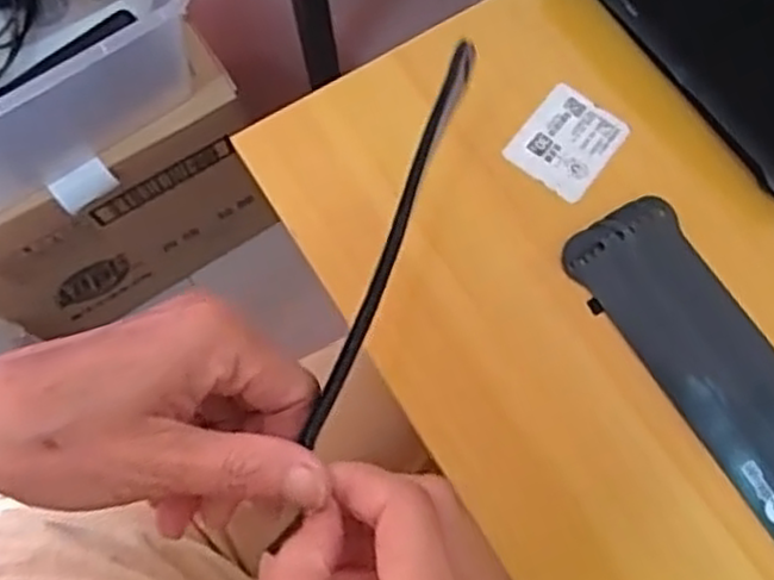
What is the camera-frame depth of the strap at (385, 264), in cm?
30.7
